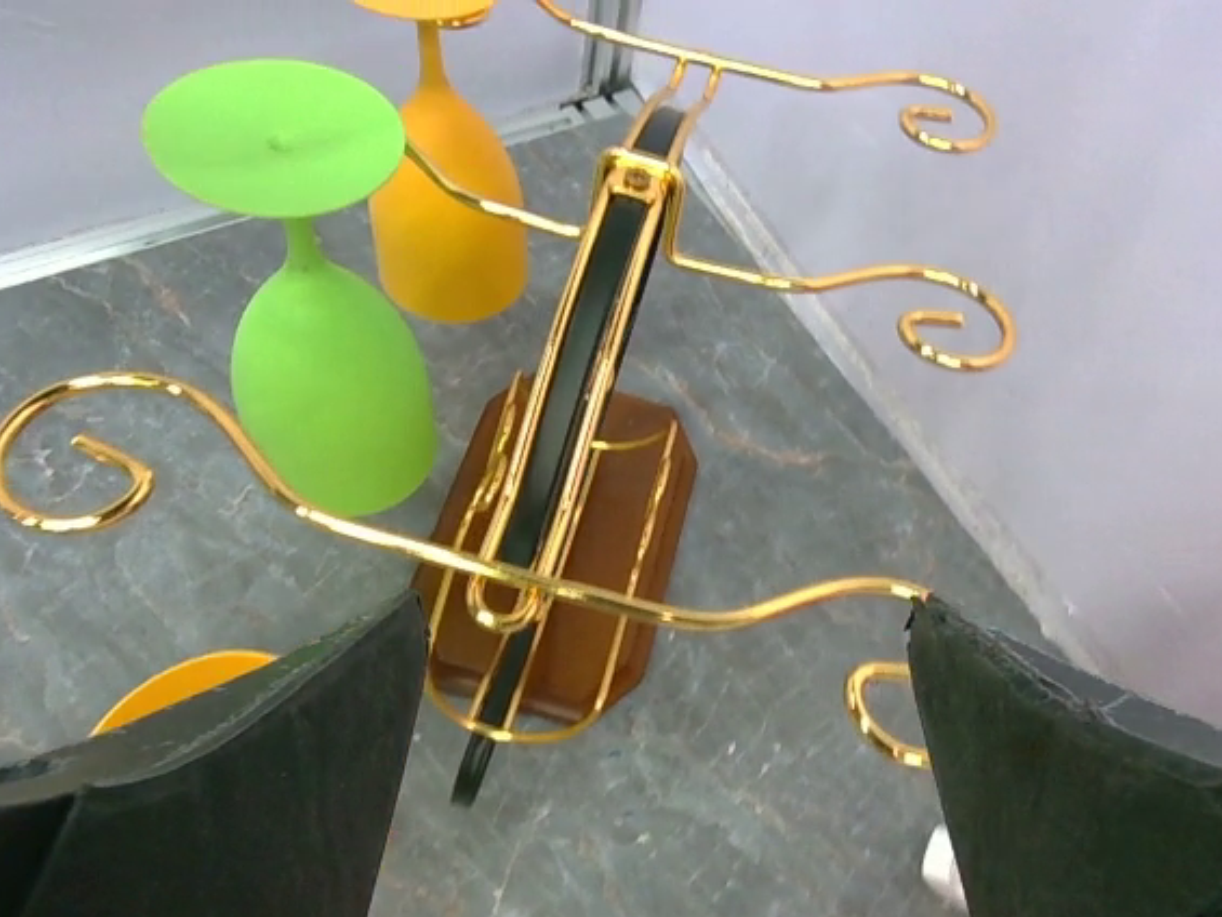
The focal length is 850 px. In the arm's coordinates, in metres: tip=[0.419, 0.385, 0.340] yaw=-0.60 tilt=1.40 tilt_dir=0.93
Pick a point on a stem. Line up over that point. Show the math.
Stem: pixel (301, 243)
Spot straight below the gripper: (528, 858)
Offset right in the image: about -0.111 m
Offset up in the image: about 0.173 m
Image right, in the arm's axes = (cos(yaw), sin(yaw)) = (cos(-0.60), sin(-0.60)) = (0.825, -0.565)
Image up, in the arm's axes = (-sin(yaw), cos(yaw)) = (0.565, 0.825)
Move = offset right * image right + offset up * image up = -0.111 * (0.825, -0.565) + 0.173 * (0.565, 0.825) = (0.006, 0.205) m
Goal = tip + move = (0.419, 0.385) + (0.006, 0.205) = (0.425, 0.590) m
Length of the move = sqrt(0.006^2 + 0.205^2) = 0.205 m
Lined up already (within 0.02 m)? 0.205 >= 0.02, so no
